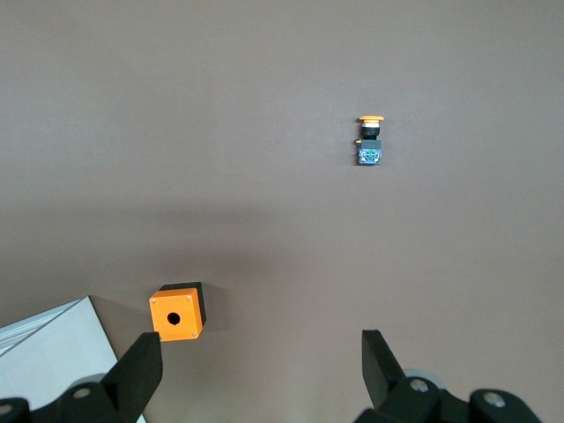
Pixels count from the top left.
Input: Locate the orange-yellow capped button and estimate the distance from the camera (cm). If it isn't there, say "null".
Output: (371, 141), 54.5 cm
